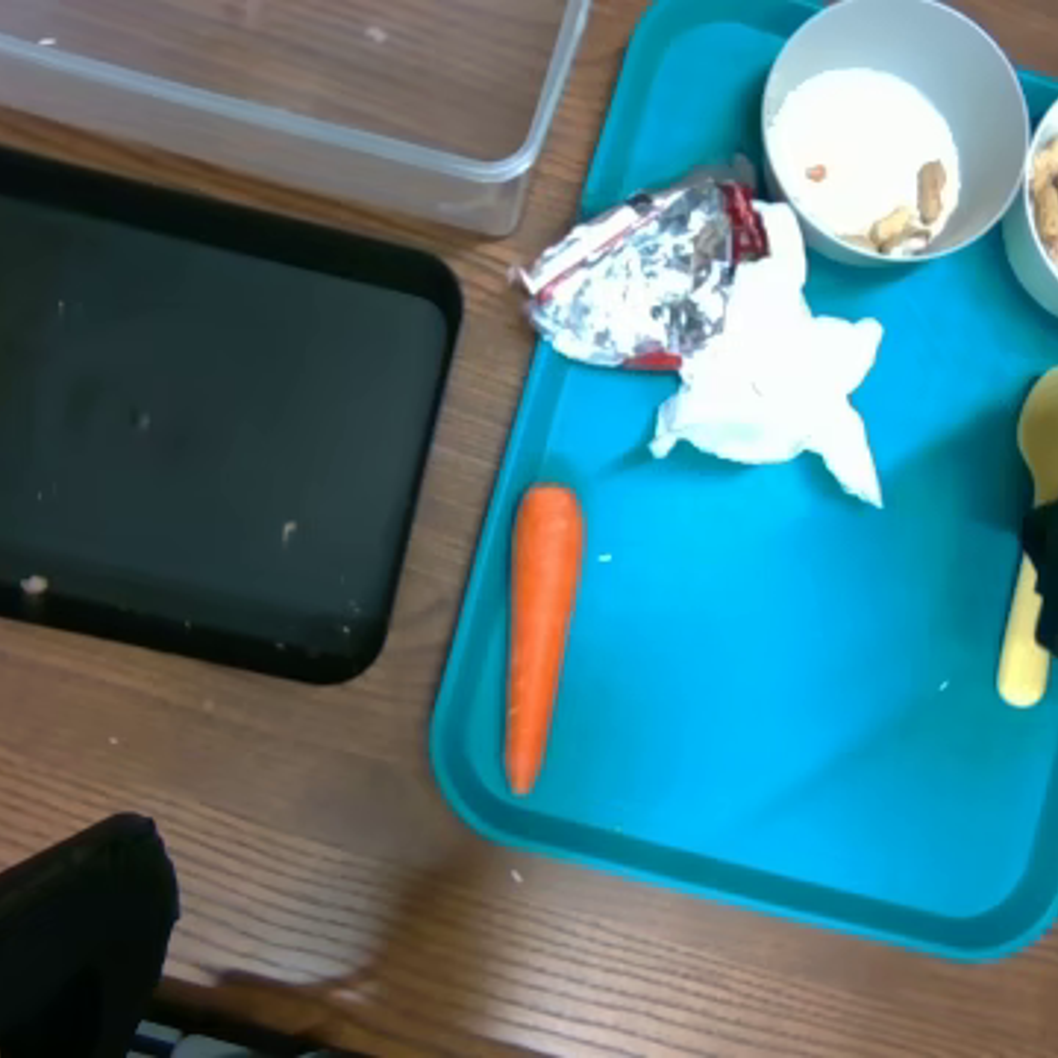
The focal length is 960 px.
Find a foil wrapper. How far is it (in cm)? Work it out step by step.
Position in the image: (633, 280)
Edge pixels: (547, 336), (760, 230)
Apparent size = √((760 − 547)² + (336 − 230)²) = 238 px
Real size ≈ 10.2 cm
Depth = focal length × real size ÷ apparent size = 960 × 10.2 ÷ 238 = 41.1 cm
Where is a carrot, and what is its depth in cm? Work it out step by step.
Position in the image: (548, 533)
Edge pixels: (516, 791), (554, 485)
Apparent size = √((554 − 516)² + (791 − 485)²) = 308 px
Real size ≈ 13.6 cm
Depth = focal length × real size ÷ apparent size = 960 × 13.6 ÷ 308 = 42.4 cm
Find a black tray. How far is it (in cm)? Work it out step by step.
Position in the image: (83, 412)
Edge pixels: (33, 619), (138, 185)
Apparent size = √((138 − 33)² + (619 − 185)²) = 447 px
Real size ≈ 19.6 cm
Depth = focal length × real size ÷ apparent size = 960 × 19.6 ÷ 447 = 42.1 cm
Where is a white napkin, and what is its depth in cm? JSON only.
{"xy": [762, 409], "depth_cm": 41.5}
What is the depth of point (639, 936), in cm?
43.3
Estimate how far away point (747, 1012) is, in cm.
43.6
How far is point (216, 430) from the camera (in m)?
0.424
